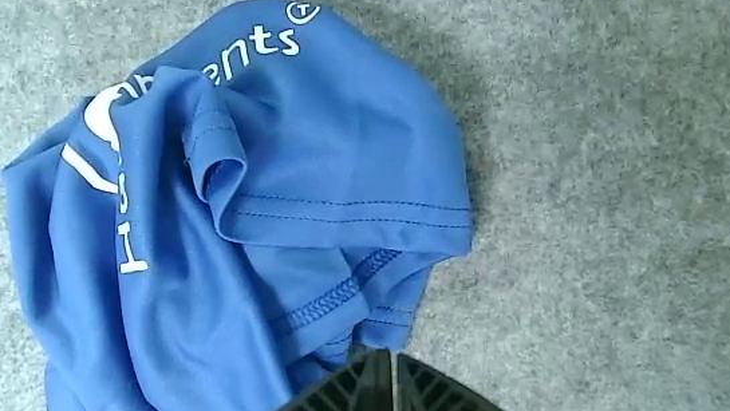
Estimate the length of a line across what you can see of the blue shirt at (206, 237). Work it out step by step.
Physical size ≈ 17.8 cm
Endpoints: (37, 335), (442, 103)
Size in pixels = √((442 - 37)² + (335 - 103)²) = 467 px
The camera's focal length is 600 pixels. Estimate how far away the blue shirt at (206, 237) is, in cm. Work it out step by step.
Distance = focal length · physical size / size in pixels = 600 · 17.8 / 467 = 22.9 cm
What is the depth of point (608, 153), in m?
0.245
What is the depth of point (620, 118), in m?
0.243
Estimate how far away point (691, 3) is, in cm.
23.5
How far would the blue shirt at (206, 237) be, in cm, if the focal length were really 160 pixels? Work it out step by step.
Distance = focal length · physical size / size in pixels = 160 · 17.8 / 467 = 6.1 cm
